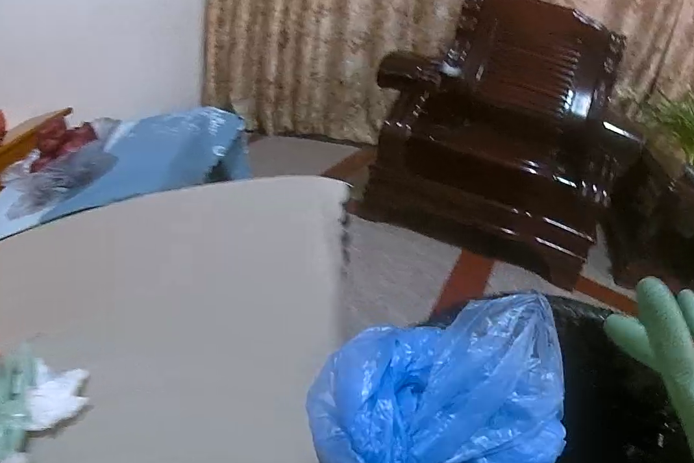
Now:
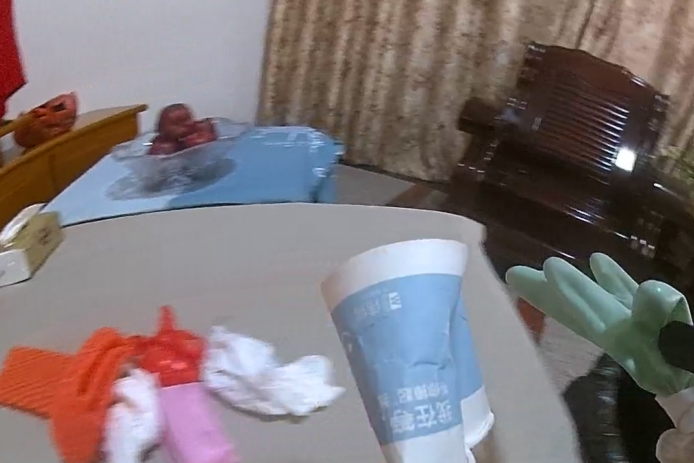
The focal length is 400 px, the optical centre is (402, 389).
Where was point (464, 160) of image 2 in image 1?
[391, 117]
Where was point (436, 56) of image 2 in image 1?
[374, 16]
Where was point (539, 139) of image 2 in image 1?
[482, 90]
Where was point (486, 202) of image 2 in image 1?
[417, 160]
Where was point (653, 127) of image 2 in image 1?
[609, 68]
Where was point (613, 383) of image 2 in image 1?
hidden
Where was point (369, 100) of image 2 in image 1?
[309, 68]
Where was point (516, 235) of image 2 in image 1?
[453, 192]
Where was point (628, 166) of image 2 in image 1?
[583, 111]
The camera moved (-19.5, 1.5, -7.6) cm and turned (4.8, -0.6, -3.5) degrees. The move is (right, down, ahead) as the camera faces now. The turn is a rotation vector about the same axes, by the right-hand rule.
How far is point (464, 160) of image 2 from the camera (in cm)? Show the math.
In image 1: (391, 117)
Lens distortion: too large to triangulate
Depth by eye ≈ 124.9 cm
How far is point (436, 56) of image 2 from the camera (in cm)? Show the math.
In image 1: (374, 16)
Lens distortion: too large to triangulate
Depth by eye ≈ 154.9 cm
